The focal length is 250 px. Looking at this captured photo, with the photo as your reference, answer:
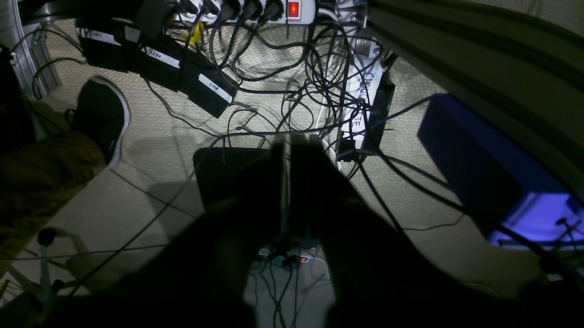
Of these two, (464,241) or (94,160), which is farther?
(464,241)

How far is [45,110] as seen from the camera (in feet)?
2.488

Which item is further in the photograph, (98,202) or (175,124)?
(98,202)

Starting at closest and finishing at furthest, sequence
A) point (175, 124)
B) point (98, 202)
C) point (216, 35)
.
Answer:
point (216, 35), point (175, 124), point (98, 202)

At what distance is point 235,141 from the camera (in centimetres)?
76.2

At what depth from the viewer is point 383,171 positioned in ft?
2.758

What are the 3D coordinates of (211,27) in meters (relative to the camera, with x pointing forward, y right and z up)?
(0.549, -0.188, 0.310)

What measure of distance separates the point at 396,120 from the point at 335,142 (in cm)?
18.9

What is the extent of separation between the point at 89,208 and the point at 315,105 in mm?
991

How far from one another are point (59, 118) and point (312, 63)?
80.7 cm

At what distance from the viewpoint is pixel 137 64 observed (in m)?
0.596

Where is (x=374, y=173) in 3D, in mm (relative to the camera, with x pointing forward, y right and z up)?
(846, 268, -24)

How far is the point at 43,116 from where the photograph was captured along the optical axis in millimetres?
769

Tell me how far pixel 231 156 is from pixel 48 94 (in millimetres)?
571

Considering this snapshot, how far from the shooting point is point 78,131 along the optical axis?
736 millimetres

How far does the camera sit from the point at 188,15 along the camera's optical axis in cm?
51.6

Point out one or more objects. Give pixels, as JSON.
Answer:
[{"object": "blue box", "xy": [483, 168]}, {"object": "power strip", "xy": [306, 12]}]

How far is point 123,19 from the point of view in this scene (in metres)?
0.533
